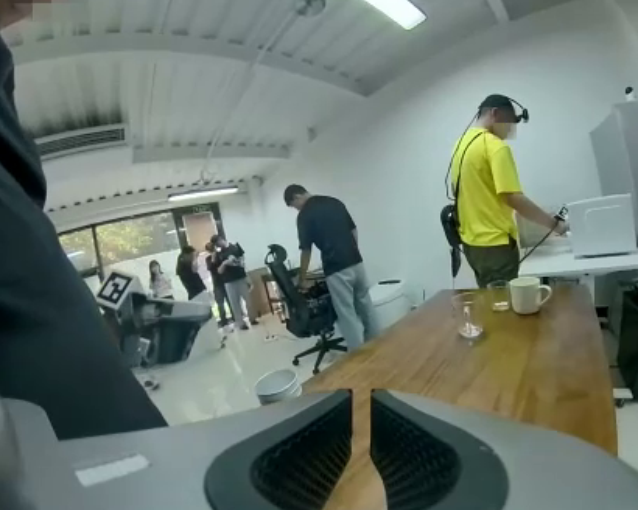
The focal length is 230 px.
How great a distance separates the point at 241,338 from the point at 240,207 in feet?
9.548

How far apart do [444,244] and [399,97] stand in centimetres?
170.7

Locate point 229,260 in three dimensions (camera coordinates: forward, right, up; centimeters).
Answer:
(417.7, -159.7, -8.4)

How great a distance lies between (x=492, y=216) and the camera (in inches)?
41.35

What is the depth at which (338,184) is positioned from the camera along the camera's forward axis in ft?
10.656

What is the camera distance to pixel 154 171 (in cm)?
354.2

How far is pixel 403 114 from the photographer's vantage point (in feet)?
7.399

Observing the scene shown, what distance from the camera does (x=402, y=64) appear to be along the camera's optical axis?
2116 mm

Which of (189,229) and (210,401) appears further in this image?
(189,229)

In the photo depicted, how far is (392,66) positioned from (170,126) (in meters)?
2.687

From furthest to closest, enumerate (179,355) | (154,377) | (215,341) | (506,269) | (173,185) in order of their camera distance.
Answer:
(173,185) → (215,341) → (154,377) → (506,269) → (179,355)

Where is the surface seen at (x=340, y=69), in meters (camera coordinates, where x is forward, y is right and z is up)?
(2.262, 0.158, 2.060)

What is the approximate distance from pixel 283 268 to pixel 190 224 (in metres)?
3.739

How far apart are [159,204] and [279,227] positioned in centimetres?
251.0

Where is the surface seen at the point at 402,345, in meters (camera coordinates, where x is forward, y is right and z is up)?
(0.578, 0.221, -0.247)

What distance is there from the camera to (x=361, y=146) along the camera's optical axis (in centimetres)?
280.5

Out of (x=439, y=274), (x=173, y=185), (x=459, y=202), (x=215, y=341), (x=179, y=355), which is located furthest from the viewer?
(x=173, y=185)

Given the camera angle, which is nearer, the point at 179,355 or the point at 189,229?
the point at 179,355

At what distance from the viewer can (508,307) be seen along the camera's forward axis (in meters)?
0.569

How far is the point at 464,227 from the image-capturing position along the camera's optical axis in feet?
3.981

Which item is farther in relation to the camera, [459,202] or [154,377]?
[154,377]

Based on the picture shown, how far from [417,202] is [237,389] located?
261.5cm

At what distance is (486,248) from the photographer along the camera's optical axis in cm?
110.1
